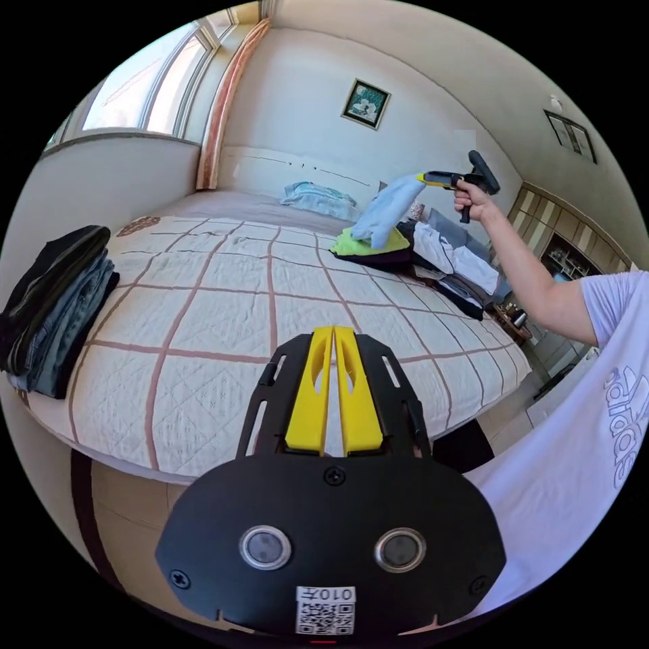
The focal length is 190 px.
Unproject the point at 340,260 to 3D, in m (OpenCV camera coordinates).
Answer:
(0.065, -0.318, 0.819)

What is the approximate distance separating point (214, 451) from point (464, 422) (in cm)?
65.9

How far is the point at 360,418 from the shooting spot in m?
0.070

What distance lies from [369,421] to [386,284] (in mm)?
761

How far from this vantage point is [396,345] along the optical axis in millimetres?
473

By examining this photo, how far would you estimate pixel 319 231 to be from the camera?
111.0cm

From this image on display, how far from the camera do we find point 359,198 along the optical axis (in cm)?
218.9

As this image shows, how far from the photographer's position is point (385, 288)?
727 millimetres

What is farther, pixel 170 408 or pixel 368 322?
pixel 368 322

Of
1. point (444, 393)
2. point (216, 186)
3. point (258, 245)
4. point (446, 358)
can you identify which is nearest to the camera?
point (444, 393)

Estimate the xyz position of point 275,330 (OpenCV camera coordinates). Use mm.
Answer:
(-107, -2, 391)

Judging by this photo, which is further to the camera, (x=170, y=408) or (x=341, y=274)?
(x=341, y=274)

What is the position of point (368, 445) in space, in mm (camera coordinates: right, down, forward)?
(16, 42, 61)

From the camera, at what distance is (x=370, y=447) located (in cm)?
6.1

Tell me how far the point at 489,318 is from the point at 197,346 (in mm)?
1383

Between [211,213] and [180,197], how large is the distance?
82.7 centimetres

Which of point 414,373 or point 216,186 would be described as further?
point 216,186

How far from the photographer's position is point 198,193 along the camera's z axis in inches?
54.41

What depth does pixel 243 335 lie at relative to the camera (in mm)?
353

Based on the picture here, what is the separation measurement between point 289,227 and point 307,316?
83.2 centimetres

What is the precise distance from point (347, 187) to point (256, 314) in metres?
2.511

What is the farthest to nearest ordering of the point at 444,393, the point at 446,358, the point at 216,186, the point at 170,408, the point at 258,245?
the point at 216,186
the point at 258,245
the point at 446,358
the point at 444,393
the point at 170,408

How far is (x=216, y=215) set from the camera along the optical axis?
3.010ft
